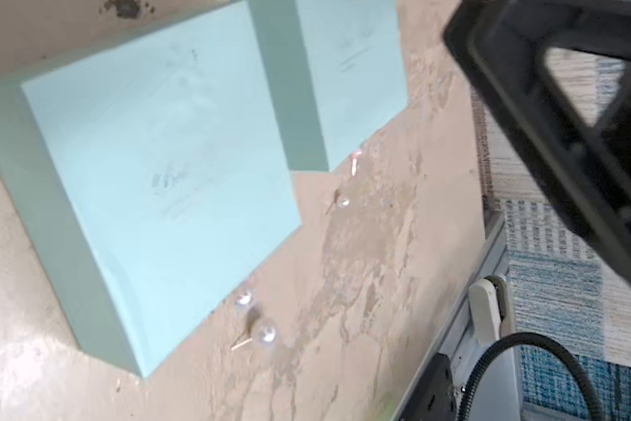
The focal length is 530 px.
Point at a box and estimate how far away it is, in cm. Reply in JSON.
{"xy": [130, 135], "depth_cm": 15.8}
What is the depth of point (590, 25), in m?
0.10
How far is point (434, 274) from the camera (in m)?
0.44
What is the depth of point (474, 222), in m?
0.52
